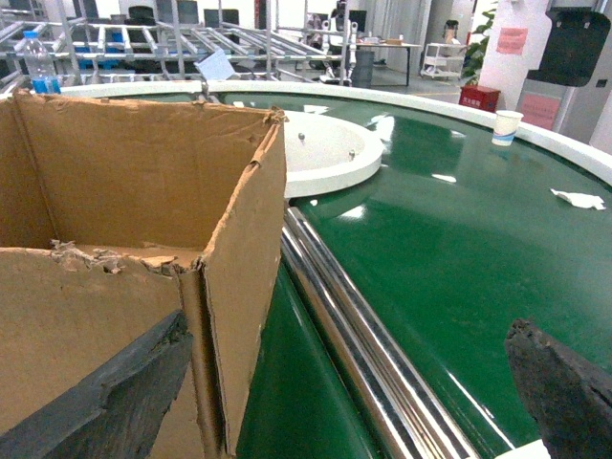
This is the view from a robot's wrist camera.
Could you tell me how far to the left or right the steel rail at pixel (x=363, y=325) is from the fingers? Roughly 44 mm to the right for the steel rail at pixel (x=363, y=325).
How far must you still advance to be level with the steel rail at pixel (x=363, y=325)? Roughly 246 mm ahead of the tips.
